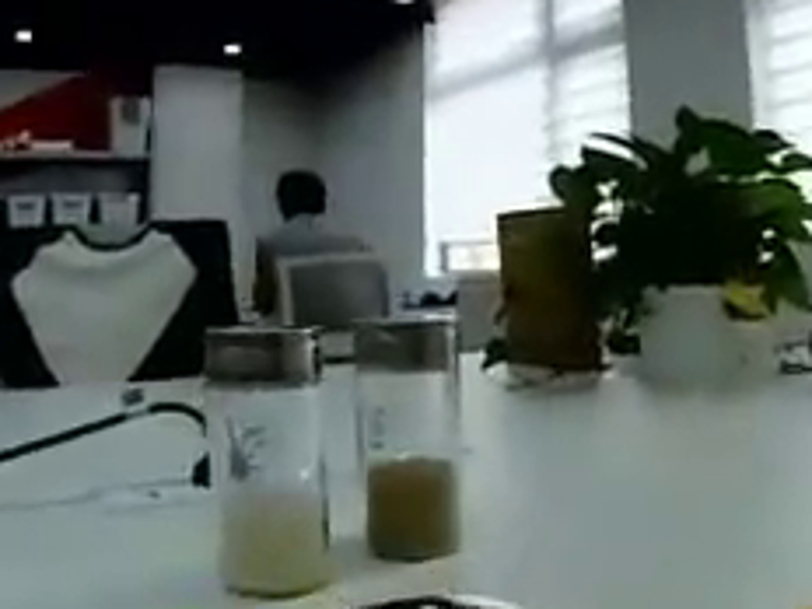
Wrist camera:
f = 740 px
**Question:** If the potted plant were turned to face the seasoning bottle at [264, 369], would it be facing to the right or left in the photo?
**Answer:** left

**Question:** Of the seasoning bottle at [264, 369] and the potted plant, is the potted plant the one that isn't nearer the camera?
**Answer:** yes

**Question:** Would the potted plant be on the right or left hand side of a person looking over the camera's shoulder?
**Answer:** right

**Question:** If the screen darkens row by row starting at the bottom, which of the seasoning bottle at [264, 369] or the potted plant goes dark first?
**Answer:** the seasoning bottle

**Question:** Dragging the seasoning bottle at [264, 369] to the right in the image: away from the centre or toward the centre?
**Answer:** toward the centre

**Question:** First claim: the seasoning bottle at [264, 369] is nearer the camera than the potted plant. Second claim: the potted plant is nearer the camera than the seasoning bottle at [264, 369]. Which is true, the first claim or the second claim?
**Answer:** the first claim

